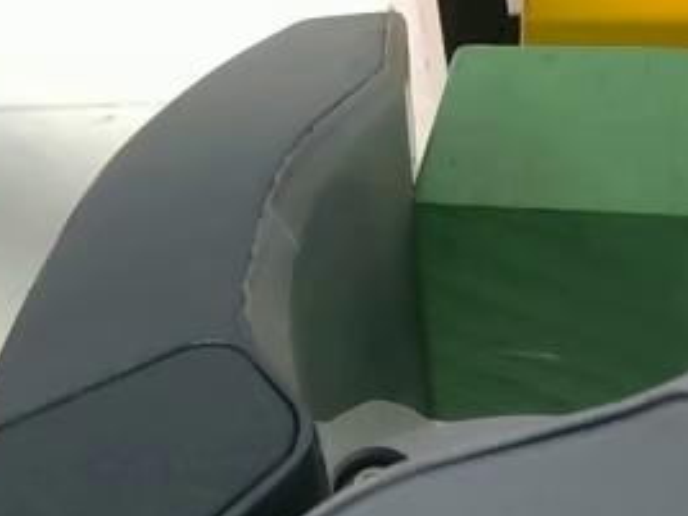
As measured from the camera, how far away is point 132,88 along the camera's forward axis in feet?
0.962

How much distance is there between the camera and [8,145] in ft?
1.040

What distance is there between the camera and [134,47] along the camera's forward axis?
28.3cm

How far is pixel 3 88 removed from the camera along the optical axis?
30.2 centimetres

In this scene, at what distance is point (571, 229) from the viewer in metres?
0.111

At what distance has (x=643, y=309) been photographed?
0.376ft

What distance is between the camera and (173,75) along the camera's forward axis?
0.288 metres

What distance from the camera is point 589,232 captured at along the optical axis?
0.111 metres
